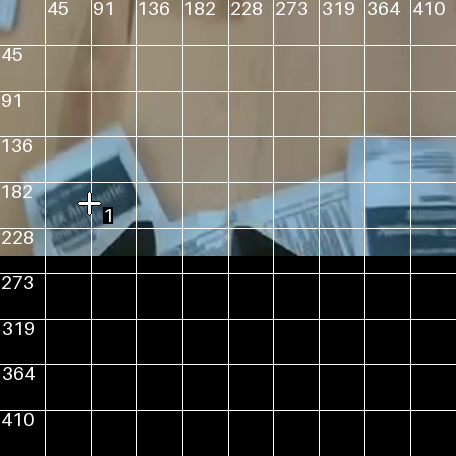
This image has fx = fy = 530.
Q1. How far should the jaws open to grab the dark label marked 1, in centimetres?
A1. 1.9 cm

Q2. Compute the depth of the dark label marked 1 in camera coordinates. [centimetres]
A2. 19.0 cm

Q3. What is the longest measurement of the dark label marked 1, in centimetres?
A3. 3.4 cm

